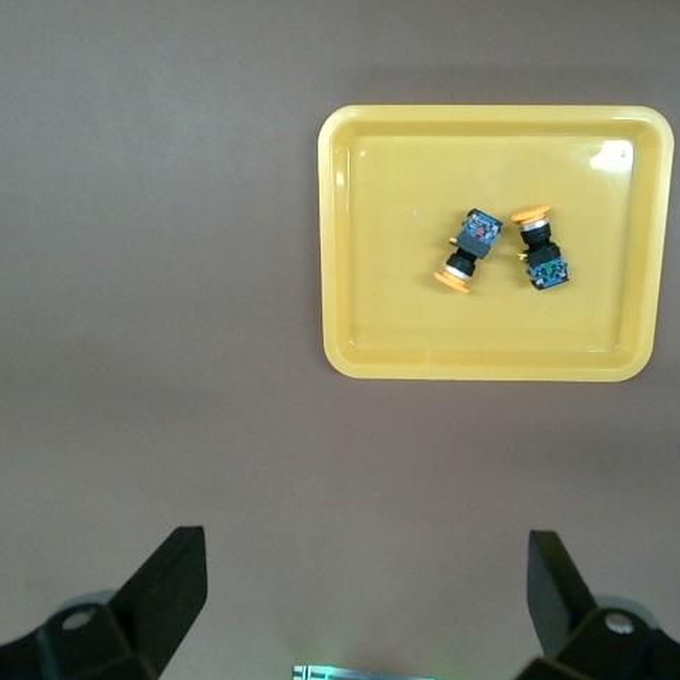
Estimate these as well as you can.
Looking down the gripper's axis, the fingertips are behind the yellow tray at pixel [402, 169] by 40.9 cm.
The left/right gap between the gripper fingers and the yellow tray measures 0.9 cm right.
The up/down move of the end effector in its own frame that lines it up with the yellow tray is 18.7 cm up.
